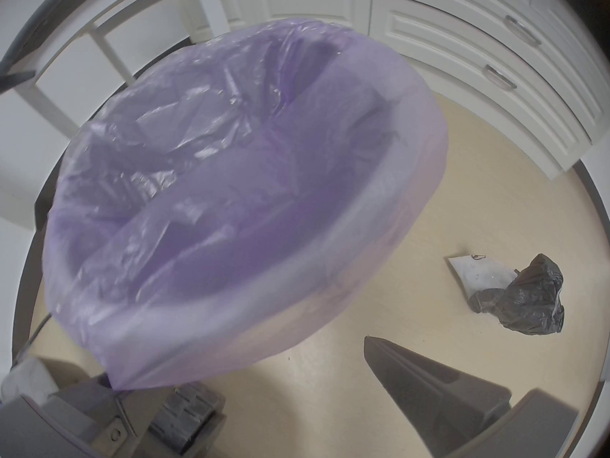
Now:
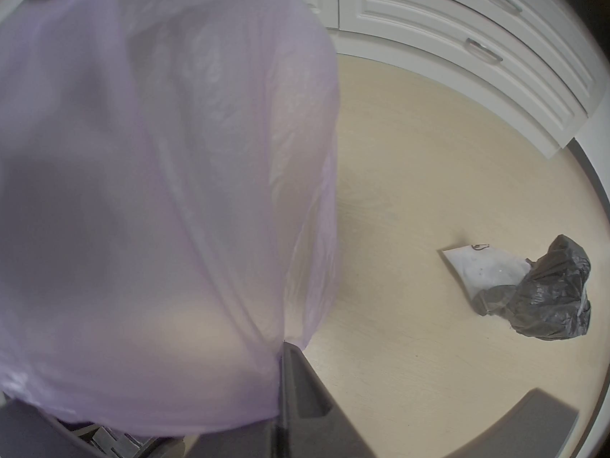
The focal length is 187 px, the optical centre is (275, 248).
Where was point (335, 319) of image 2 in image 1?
[362, 307]
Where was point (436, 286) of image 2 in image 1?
[441, 285]
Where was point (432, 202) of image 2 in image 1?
[442, 217]
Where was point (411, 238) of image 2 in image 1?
[423, 246]
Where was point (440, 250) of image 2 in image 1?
[446, 257]
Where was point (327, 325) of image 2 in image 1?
[355, 311]
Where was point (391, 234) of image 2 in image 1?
[408, 242]
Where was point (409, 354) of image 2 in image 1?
[417, 338]
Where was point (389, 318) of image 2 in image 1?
[403, 308]
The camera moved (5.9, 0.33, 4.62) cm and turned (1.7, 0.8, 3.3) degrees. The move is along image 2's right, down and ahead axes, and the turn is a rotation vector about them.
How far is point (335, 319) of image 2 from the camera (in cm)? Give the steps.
Same point in image 1: (362, 307)
Lens distortion: too large to triangulate
Depth by eye: about 20.7 cm
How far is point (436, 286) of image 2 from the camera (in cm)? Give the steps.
Same point in image 1: (441, 285)
Lens distortion: too large to triangulate
Depth by eye: about 19.3 cm
